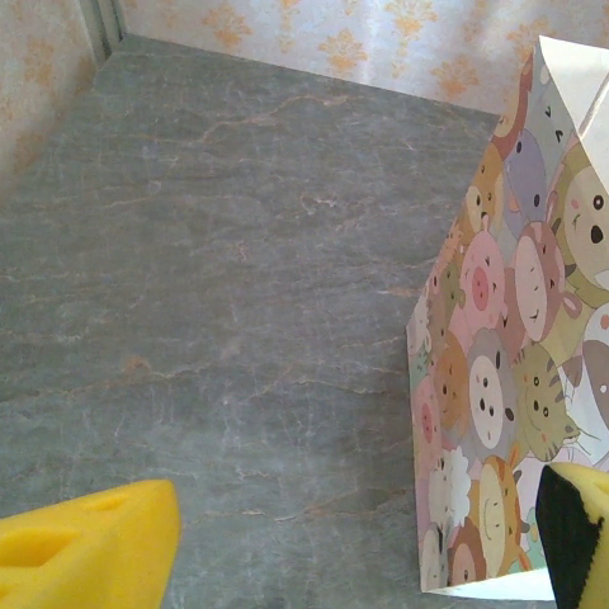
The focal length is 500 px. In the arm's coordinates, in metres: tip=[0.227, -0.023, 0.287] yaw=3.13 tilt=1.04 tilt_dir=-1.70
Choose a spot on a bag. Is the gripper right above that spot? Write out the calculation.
Bag: pixel (543, 358)
Spot straight below the gripper: (282, 587)
Offset right in the picture ≈ 0.094 m
Offset up in the picture ≈ 0.073 m
Picture right, in the arm's axes = (cos(yaw), sin(yaw)) = (cos(3.13), sin(3.13)) = (-1.000, 0.012)
Picture up, in the arm's axes = (-sin(yaw), cos(yaw)) = (-0.012, -1.000)
Move = offset right · picture right + offset up · picture up = 0.094 · (-1.000, 0.012) + 0.073 · (-0.012, -1.000) = (-0.095, -0.072) m
Goal = tip + move = (0.227, -0.023) + (-0.095, -0.072) = (0.132, -0.095) m
Length of the move = √((-0.095)² + (-0.072)²) = 0.119 m
Lined up (within 0.02 m)? 0.119 ≥ 0.02, so no
